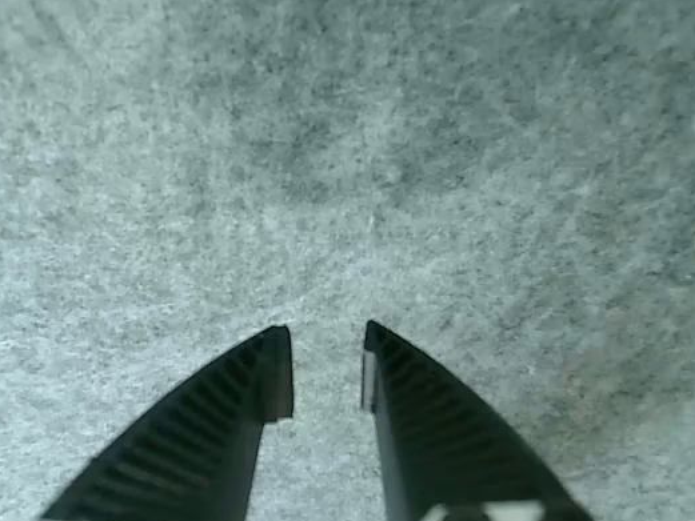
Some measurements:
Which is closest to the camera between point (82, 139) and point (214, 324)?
Point (82, 139).
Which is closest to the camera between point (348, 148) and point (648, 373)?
Point (348, 148).
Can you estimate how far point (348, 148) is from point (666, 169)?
8 cm.
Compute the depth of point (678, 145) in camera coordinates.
14 cm.
